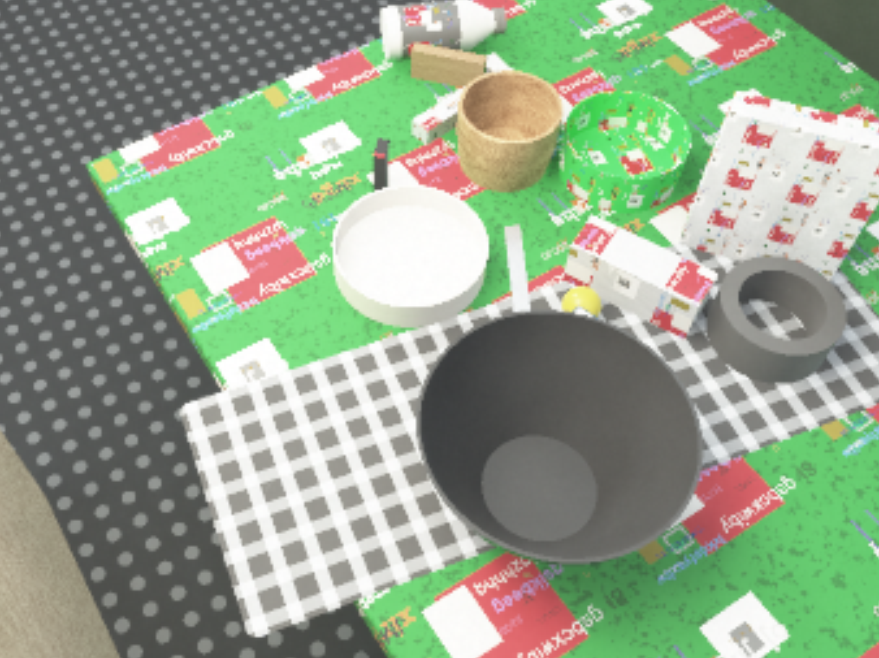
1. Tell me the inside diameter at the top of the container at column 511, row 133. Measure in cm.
9.6
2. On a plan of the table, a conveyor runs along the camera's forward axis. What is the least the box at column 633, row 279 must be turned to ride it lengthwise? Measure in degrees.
62
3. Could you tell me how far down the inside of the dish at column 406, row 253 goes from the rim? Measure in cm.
2.9
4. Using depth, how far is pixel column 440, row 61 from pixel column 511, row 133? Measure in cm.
11.7
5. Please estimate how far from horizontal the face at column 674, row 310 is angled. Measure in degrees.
89
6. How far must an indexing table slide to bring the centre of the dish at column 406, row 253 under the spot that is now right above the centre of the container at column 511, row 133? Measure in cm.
17.4
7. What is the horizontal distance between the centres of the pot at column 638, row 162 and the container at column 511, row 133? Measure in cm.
12.0
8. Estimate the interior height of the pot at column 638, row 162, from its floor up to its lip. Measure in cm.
4.9
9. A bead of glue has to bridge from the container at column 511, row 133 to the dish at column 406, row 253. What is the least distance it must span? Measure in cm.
4.8
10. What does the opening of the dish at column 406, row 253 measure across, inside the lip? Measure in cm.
14.4
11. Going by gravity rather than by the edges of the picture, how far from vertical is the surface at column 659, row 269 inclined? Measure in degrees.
89
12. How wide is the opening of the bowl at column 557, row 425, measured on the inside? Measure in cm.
20.7
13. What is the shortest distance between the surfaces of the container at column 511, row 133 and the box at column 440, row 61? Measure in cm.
5.5
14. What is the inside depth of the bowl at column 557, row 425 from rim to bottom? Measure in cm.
10.8
